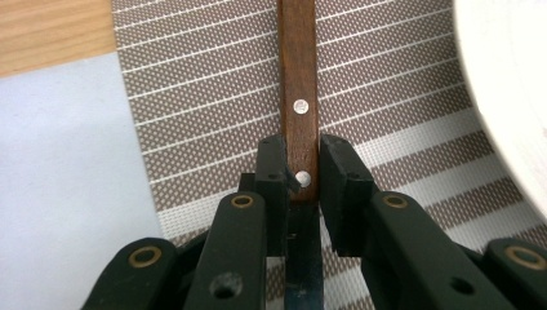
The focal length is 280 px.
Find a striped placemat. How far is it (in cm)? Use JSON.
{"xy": [198, 44], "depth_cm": 12.8}
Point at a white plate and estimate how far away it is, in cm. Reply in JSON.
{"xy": [499, 25], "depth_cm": 10.2}
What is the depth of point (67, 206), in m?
0.11
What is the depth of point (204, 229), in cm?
10.9
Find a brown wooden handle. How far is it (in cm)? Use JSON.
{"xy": [301, 62], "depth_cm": 9.7}
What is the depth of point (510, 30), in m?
0.10
